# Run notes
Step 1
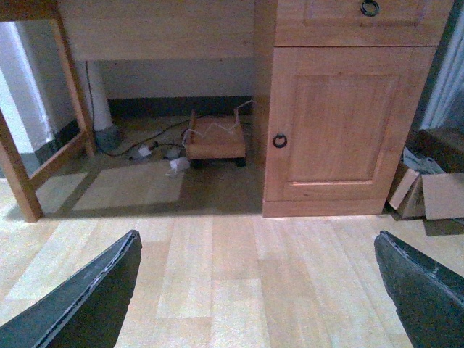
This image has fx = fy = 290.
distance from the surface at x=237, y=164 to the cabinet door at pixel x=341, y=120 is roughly 55.4 centimetres
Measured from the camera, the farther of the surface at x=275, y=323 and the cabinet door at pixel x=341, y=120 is the cabinet door at pixel x=341, y=120.
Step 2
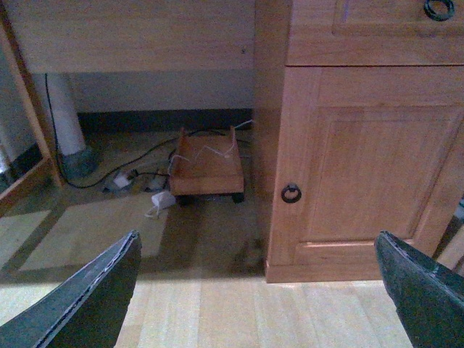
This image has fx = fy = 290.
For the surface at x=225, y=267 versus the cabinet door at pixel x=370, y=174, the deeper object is the surface at x=225, y=267.
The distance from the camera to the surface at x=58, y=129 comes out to 110.8 centimetres.
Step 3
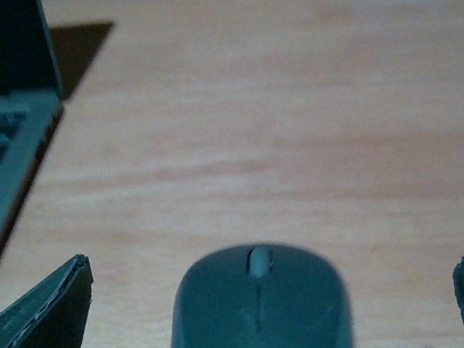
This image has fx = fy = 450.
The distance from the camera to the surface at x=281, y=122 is 25.4 centimetres.
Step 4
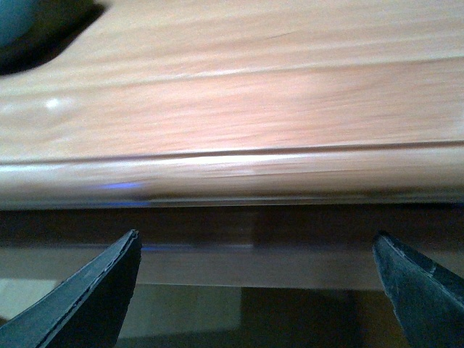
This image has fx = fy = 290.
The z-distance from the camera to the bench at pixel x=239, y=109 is 10.9 centimetres.
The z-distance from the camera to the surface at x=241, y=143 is 9.6 centimetres.
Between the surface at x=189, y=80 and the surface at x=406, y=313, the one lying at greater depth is the surface at x=189, y=80.
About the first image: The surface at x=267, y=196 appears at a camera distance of 93.1 centimetres.
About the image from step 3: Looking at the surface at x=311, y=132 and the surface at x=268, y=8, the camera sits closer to the surface at x=311, y=132.
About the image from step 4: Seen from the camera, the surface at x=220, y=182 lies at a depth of 9.1 centimetres.
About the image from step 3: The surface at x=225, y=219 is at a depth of 20.6 centimetres.
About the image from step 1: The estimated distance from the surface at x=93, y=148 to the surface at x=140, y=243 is 141.3 centimetres.
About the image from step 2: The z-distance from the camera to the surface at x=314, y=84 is 46.7 centimetres.
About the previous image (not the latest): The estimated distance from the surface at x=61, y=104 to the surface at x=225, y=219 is 14.3 centimetres.
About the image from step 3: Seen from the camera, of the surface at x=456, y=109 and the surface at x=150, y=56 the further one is the surface at x=150, y=56.
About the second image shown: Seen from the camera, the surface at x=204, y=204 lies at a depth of 103.0 centimetres.
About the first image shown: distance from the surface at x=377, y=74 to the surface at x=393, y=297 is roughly 79.9 centimetres
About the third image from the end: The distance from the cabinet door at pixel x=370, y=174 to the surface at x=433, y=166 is 12.2 centimetres.
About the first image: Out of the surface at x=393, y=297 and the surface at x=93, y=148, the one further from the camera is the surface at x=93, y=148.
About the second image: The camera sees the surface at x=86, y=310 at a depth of 7.0 centimetres.
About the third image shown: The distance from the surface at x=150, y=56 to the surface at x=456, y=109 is 20.2 centimetres.
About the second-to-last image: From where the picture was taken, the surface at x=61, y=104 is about 28.0 centimetres away.
